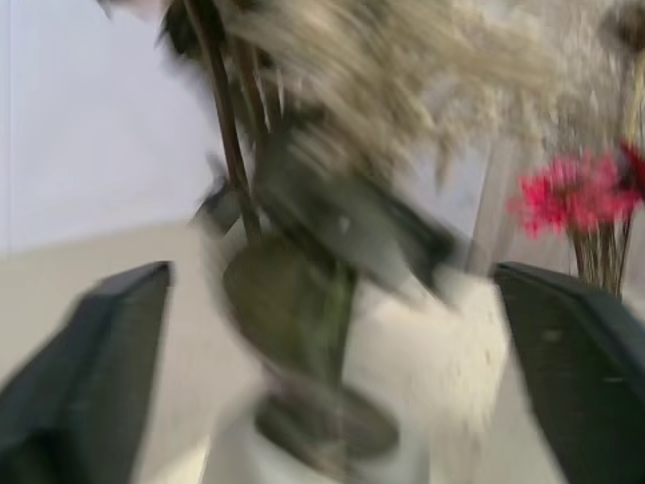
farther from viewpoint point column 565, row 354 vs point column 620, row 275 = point column 620, row 275
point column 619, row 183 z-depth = 27cm
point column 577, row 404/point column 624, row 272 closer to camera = point column 577, row 404
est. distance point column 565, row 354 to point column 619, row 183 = 22cm
